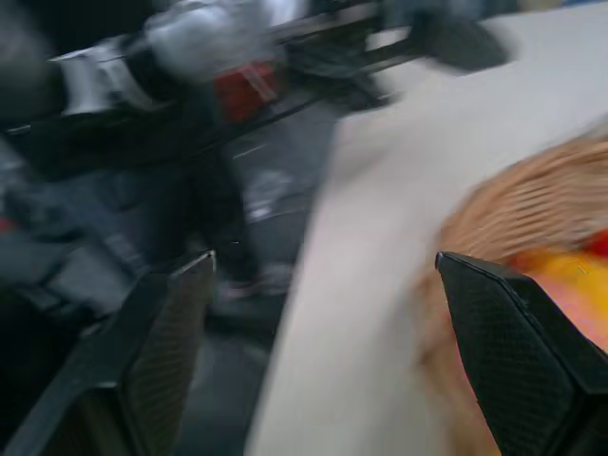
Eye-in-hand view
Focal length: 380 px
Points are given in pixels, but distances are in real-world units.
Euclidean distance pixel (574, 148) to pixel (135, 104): 30.1 centimeters
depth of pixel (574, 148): 19.0 centimeters
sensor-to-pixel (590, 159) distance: 19.2 centimeters
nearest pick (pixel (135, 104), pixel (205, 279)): pixel (205, 279)
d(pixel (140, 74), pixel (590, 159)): 30.0 centimeters
